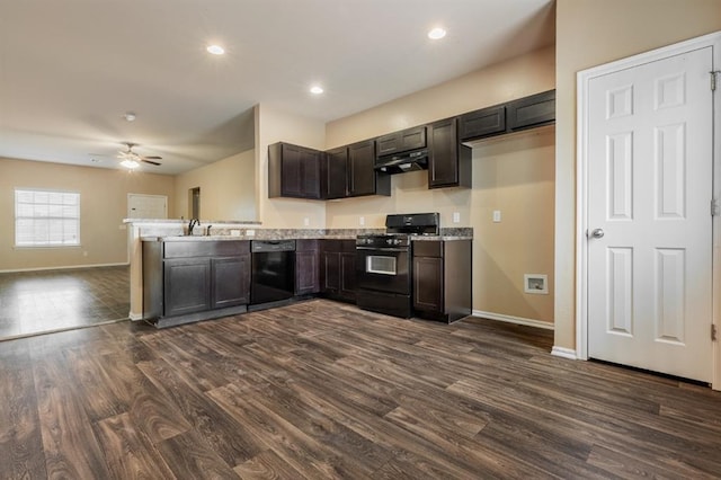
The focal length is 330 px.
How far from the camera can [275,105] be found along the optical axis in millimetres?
4680

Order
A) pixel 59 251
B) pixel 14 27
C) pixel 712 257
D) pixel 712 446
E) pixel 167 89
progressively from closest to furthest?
pixel 712 446 < pixel 712 257 < pixel 14 27 < pixel 167 89 < pixel 59 251

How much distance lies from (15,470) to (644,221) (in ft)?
11.8

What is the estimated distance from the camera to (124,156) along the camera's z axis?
6871 mm

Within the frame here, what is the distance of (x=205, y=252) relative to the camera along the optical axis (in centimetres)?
366

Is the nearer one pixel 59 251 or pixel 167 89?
pixel 167 89

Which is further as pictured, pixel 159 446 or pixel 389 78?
pixel 389 78

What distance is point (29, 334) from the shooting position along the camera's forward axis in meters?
3.09

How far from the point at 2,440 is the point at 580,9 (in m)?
4.29

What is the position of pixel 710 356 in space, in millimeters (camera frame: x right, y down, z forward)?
(2152, 717, 2014)

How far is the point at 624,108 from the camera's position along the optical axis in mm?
2279

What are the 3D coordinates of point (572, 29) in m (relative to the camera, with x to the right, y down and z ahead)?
(1.60, -1.58, 2.47)

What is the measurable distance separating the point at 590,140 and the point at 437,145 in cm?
159

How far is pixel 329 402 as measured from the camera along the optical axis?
6.07 ft

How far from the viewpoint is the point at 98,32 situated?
9.74 ft

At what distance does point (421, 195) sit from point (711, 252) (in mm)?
2665

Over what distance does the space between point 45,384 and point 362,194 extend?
3.55 m

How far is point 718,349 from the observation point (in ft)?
6.52

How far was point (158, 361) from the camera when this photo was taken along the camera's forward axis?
2.48 meters

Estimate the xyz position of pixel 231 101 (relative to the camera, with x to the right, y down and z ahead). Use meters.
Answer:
(-1.82, -1.94, 4.61)

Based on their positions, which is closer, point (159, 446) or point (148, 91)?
point (159, 446)

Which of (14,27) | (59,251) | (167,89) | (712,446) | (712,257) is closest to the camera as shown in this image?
(712,446)

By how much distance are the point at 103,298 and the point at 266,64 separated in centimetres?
411
